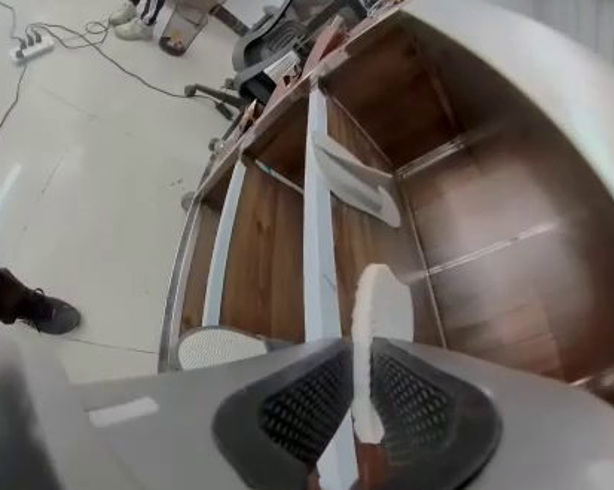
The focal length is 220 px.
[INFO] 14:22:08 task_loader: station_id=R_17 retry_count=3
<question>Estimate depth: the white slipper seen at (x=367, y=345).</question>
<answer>I'd estimate 0.107 meters.</answer>
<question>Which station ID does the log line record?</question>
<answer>R_17</answer>
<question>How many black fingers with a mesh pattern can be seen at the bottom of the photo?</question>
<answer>Two</answer>
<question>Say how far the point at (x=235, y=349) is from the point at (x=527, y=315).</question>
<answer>Around 0.586 meters, point to point.</answer>
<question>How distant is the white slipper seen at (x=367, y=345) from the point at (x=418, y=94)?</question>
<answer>0.590 meters or so.</answer>
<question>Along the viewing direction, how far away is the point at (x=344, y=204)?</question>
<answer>Approximately 0.326 meters.</answer>
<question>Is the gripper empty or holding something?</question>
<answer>It is holding a white, slipper-like item.</answer>
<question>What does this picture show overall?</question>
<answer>A gripper with black mesh-patterned fingers is over a brown wooden rack with pale rails and white slipper-like items, with a pale floor, an office chair and people's feet off to the side.</answer>
